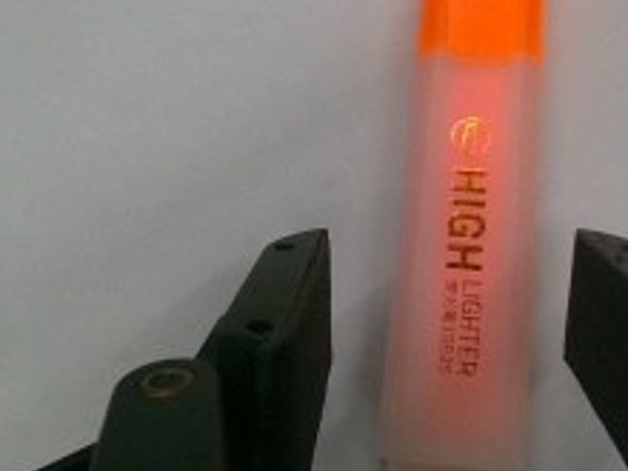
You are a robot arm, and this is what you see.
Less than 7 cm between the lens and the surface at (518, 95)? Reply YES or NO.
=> NO
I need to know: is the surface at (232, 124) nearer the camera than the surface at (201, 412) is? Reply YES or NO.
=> NO
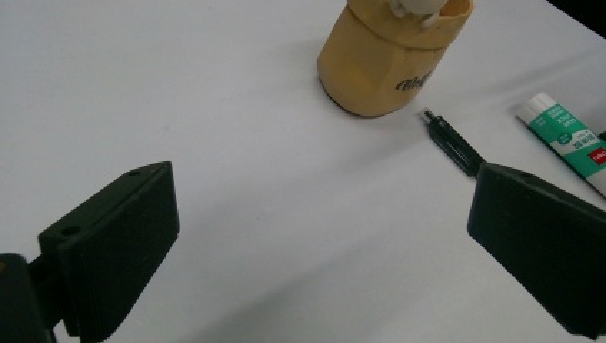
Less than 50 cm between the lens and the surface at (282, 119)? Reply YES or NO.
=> YES
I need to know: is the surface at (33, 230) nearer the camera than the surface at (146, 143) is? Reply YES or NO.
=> YES
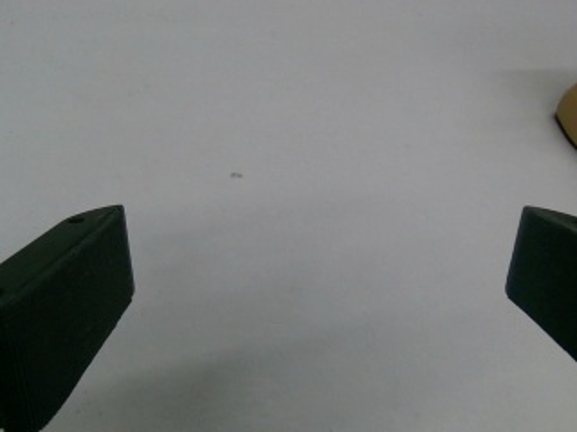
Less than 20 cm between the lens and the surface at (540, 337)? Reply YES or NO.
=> YES
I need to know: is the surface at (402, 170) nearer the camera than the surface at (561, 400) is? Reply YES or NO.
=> NO
